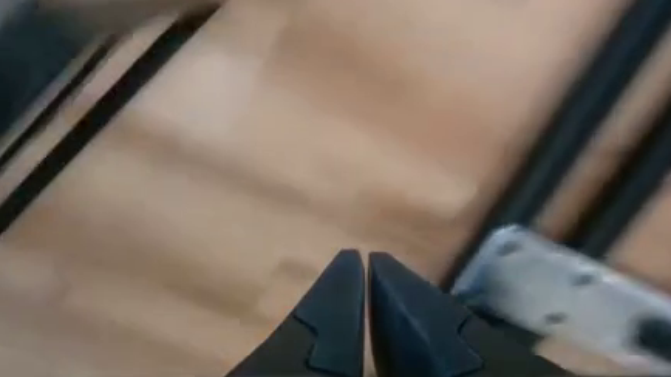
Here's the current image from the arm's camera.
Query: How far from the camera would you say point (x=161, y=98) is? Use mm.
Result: about 260 mm
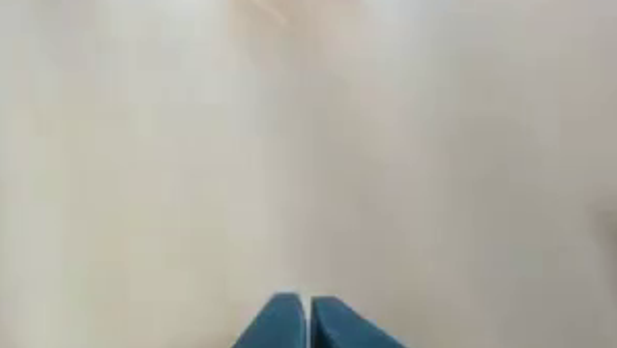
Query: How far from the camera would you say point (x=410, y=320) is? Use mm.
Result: about 170 mm
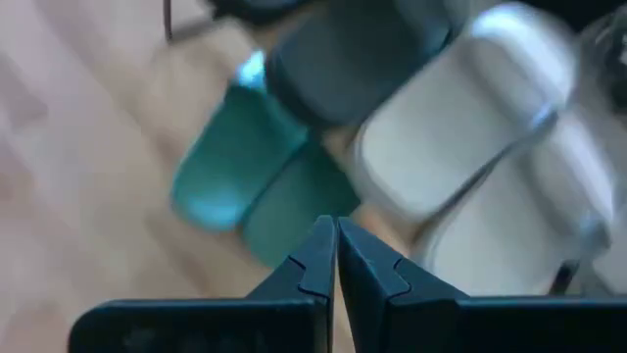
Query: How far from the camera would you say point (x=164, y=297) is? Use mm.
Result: about 297 mm
